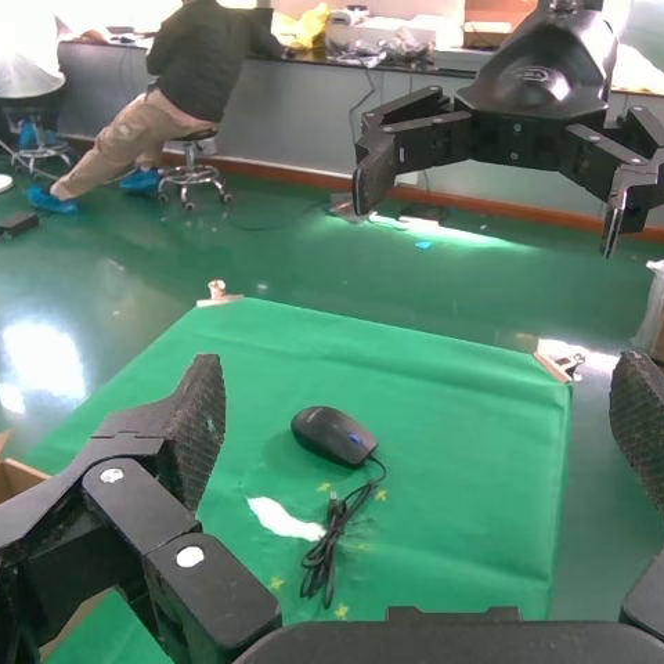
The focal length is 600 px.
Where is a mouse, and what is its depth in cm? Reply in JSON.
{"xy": [334, 435], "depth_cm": 68.3}
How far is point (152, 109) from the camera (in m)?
2.921
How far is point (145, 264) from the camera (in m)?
2.763
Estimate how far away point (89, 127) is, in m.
3.807
